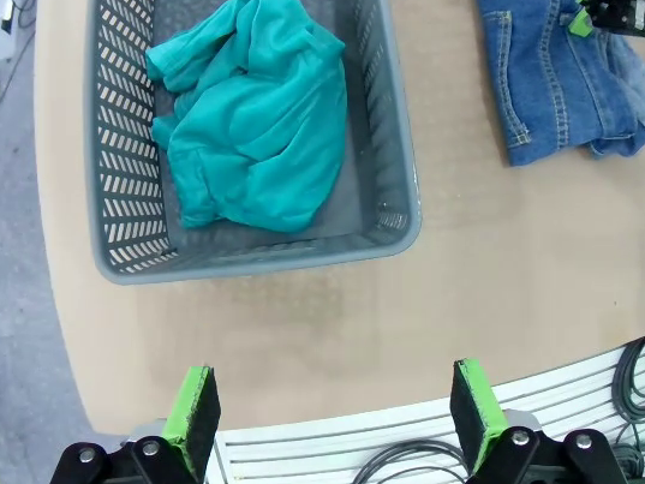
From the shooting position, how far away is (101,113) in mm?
285

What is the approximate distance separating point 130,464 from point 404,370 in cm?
35.0

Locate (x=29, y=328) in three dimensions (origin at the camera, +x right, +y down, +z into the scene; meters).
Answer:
(-1.055, 0.317, 1.296)

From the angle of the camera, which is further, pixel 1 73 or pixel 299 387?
pixel 1 73

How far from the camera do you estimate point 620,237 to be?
1.300 feet

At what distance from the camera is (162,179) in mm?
396

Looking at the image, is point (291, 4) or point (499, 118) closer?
point (291, 4)

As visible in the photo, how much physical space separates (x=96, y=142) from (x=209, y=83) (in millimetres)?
107

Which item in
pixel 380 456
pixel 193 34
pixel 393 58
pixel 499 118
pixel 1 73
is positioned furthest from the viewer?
pixel 1 73

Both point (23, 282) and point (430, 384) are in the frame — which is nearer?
point (430, 384)

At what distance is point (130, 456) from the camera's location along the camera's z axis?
3.46 inches

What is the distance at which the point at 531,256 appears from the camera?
0.398 m

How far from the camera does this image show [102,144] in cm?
28.7

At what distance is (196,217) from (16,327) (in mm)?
1414

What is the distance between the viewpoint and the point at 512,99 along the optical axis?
353 millimetres

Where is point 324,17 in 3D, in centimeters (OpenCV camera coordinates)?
(0.2, -21.8, 38.4)

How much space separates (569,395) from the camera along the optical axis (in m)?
0.553

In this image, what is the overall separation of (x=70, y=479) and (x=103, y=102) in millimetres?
287

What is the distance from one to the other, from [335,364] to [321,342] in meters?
0.026

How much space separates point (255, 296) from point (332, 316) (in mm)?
75

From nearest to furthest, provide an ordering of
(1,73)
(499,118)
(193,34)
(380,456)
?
(193,34) → (499,118) → (380,456) → (1,73)

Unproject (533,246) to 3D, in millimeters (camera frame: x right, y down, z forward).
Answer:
(210, 6, 398)

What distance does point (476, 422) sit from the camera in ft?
0.353
